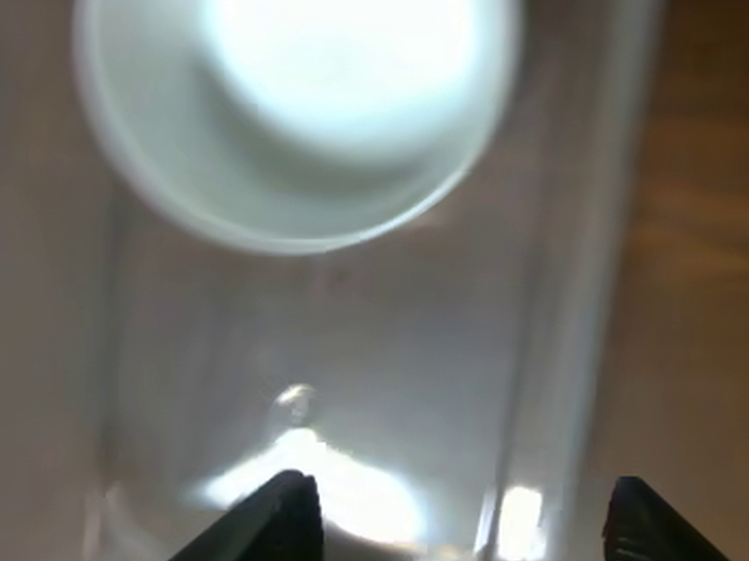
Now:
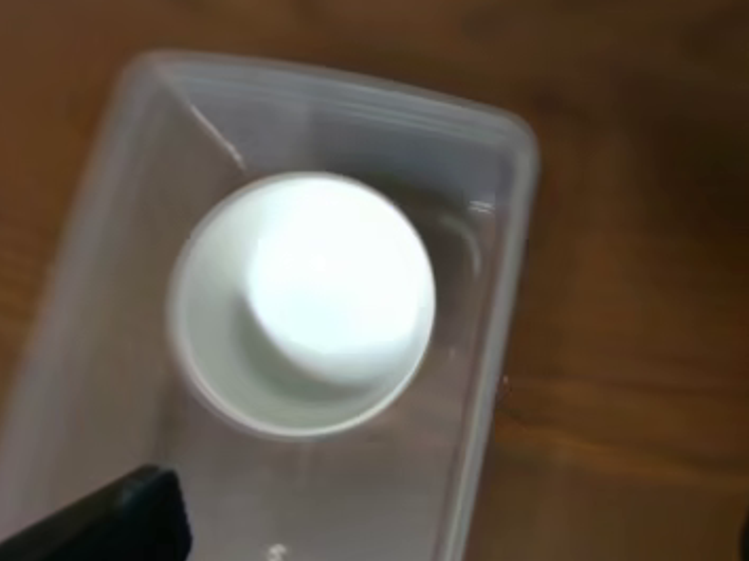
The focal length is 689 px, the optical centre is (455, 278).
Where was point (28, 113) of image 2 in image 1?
out of view
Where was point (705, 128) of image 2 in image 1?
out of view
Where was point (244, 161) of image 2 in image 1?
out of view
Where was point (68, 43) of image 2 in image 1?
out of view
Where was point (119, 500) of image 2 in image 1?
on the gripper
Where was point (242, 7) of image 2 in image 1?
out of view
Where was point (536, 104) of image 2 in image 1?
out of view
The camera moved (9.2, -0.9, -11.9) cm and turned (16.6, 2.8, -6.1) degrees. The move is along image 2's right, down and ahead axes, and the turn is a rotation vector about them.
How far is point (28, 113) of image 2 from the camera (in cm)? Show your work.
Same point in image 1: out of view, so can't triangulate
Depth: about 40.1 cm
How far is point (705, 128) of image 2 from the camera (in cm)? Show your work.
Same point in image 1: out of view, so can't triangulate
Depth: about 38.4 cm
